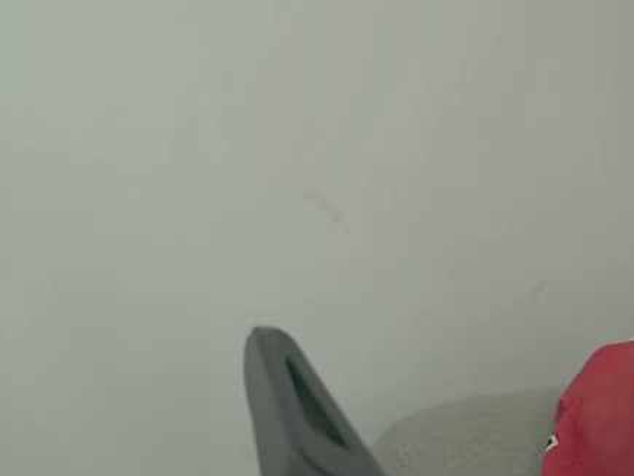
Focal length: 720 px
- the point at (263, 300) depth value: 596 millimetres
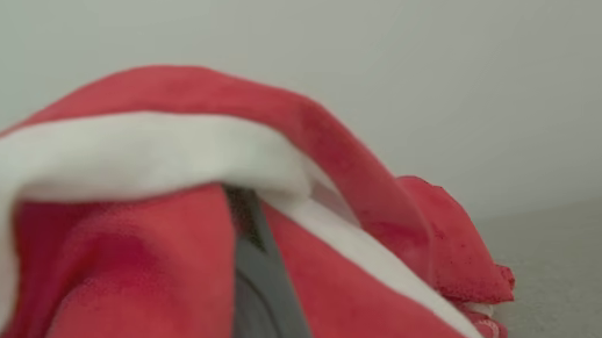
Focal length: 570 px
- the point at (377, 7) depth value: 624 millimetres
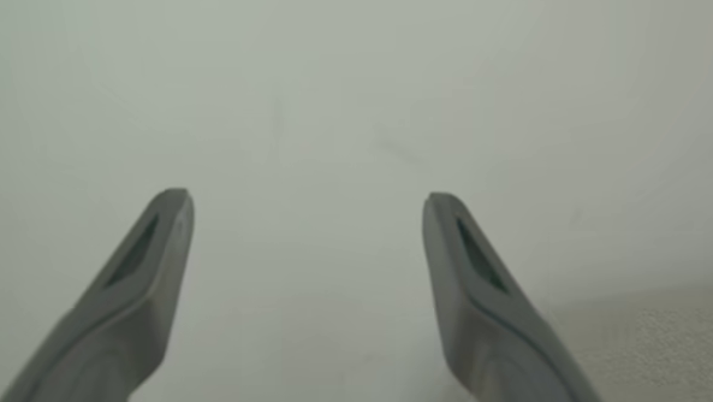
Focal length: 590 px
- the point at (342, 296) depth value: 592 millimetres
